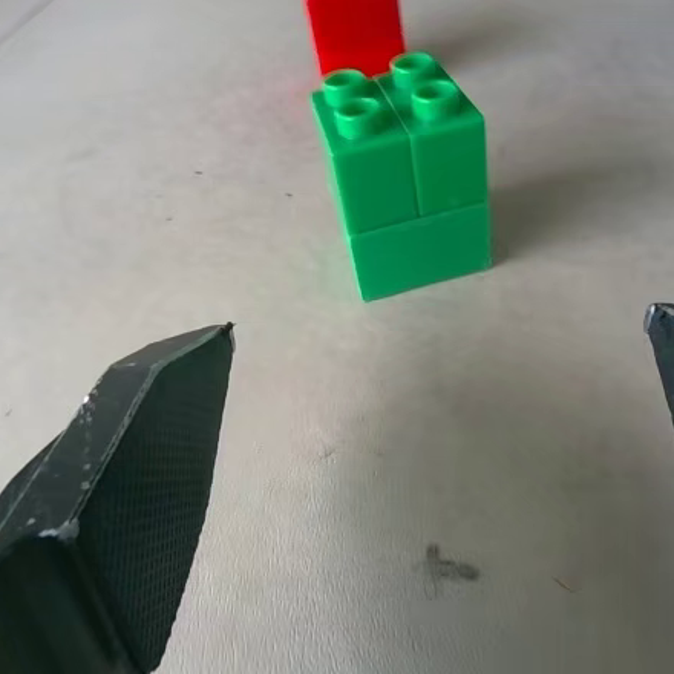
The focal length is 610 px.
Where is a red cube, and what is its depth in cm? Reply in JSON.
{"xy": [351, 13], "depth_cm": 20.6}
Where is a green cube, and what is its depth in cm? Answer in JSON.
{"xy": [408, 181], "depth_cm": 13.5}
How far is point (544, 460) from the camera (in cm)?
11.5
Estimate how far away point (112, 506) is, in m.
0.062
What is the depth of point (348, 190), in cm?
13.4
